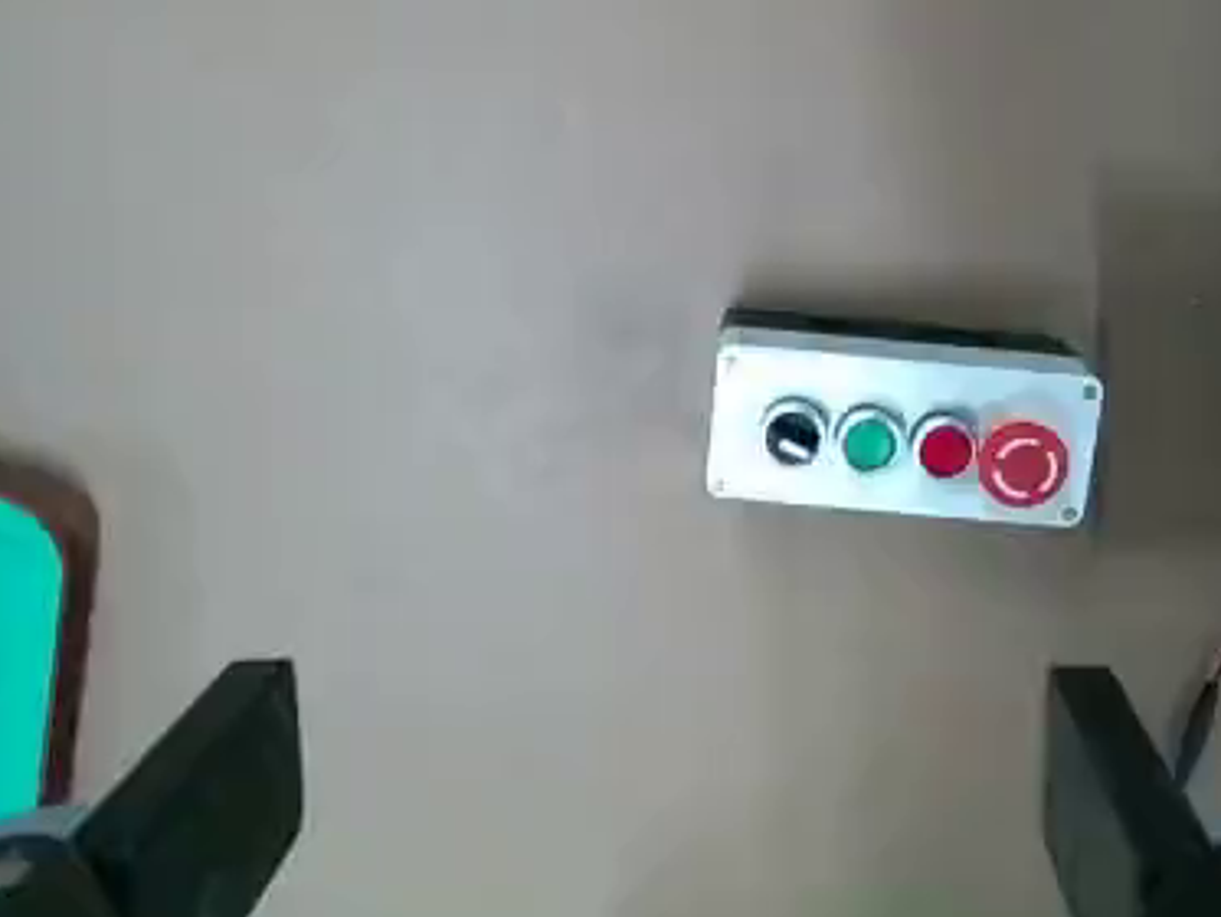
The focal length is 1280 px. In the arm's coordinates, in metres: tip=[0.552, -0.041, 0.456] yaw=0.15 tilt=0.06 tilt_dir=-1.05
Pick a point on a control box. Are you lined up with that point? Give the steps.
Control box: at (905, 447)
Spot straight below the gripper: (724, 201)
Offset right in the picture ~ 0.079 m
Offset up in the picture ~ -0.099 m
Picture right, in the arm's axes = (cos(yaw), sin(yaw)) = (cos(0.15), sin(0.15)) = (0.989, 0.149)
Picture up, in the arm's axes = (-sin(yaw), cos(yaw)) = (-0.149, 0.989)
Move = offset right * picture right + offset up * picture up = 0.079 * (0.989, 0.149) + (-0.099) * (-0.149, 0.989) = (0.093, -0.086) m
New position = tip + move = (0.552, -0.041) + (0.093, -0.086) = (0.645, -0.127) m
Length of the move = sqrt(0.093**2 + (-0.086)**2) = 0.127 m
Lined up (within 0.02 m)? 0.127 >= 0.02, so no
